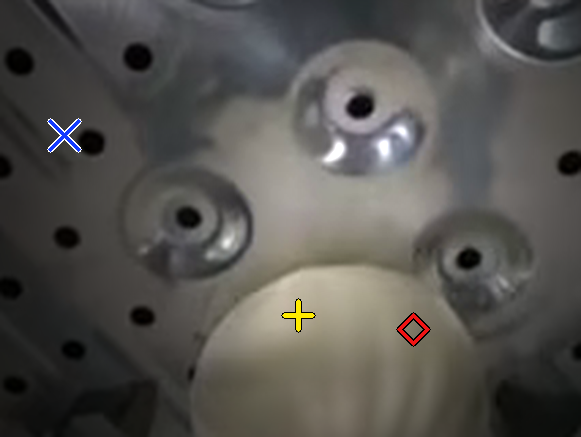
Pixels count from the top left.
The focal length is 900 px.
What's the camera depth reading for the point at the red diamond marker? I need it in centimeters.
23.6 cm
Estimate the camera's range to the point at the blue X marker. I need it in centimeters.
21.4 cm
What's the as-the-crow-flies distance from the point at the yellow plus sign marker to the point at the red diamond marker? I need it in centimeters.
3.0 cm
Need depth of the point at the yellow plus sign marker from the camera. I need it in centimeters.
23.6 cm
